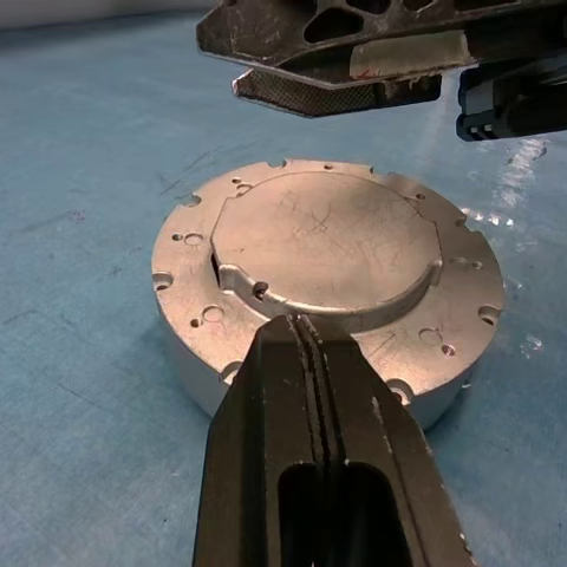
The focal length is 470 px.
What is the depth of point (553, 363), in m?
0.15
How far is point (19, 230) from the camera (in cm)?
19.7
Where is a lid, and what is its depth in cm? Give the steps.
Position in the image: (326, 242)
Edges: (152, 281), (504, 302)
Size in pixels = √((504 − 152)² + (302 − 281)²) = 353 px
Real size ≈ 9.2 cm
Distance = focal length × real size / size in pixels = 470 × 9.2 / 353 = 12.2 cm
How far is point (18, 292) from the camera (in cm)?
16.6
